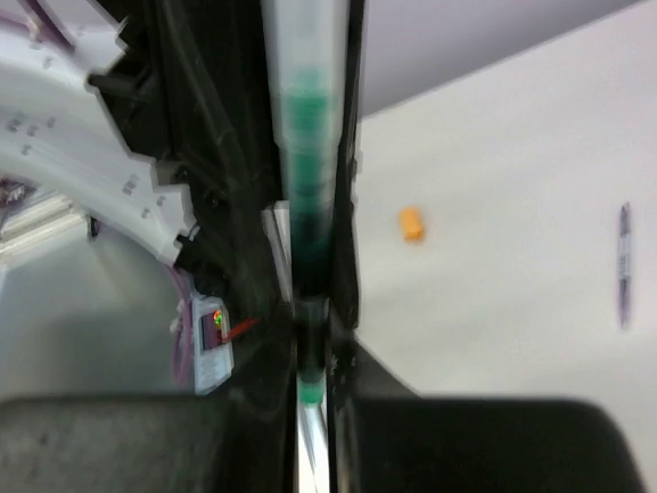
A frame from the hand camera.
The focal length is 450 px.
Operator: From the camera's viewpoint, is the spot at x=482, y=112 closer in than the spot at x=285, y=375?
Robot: No.
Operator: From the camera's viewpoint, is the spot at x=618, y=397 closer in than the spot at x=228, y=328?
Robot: Yes.
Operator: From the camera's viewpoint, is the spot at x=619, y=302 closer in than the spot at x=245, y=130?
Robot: No.
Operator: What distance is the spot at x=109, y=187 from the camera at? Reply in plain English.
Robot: It's 0.389 m away.
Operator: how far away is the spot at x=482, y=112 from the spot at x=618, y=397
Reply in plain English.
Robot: Just about 0.402 m.
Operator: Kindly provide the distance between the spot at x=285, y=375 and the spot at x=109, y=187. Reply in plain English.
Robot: About 0.361 m, straight-line.
